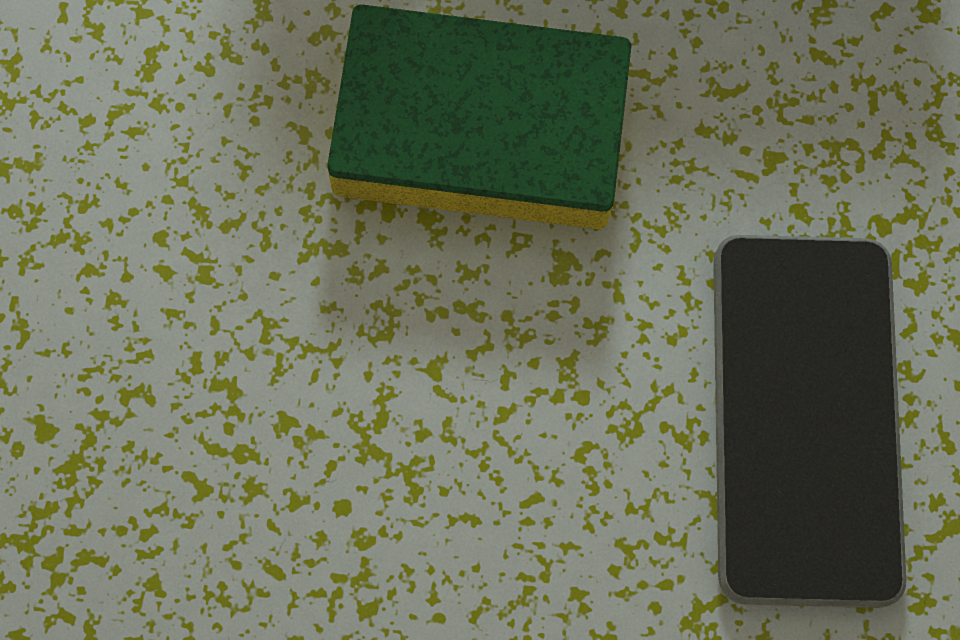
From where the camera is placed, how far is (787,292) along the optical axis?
0.660 metres

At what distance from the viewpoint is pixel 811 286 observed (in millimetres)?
661

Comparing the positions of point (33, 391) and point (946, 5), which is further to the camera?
point (946, 5)

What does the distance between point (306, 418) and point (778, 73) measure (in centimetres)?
24.3

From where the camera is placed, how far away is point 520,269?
2.195 ft

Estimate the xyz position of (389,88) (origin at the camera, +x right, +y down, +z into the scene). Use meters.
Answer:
(-0.036, -0.092, 0.658)

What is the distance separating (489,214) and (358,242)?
0.054 metres

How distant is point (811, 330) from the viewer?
2.153 feet

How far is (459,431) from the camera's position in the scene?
0.651 m

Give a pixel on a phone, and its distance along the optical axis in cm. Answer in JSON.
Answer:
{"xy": [807, 423], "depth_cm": 64.6}

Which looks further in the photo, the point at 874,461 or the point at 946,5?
the point at 946,5

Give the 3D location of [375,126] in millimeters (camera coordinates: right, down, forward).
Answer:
(-41, -76, 654)

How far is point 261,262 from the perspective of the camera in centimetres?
66.8

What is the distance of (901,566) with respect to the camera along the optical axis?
632 mm

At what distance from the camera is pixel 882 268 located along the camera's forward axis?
0.664 meters

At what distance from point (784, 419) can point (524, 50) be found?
0.586ft

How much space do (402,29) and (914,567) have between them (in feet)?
0.956
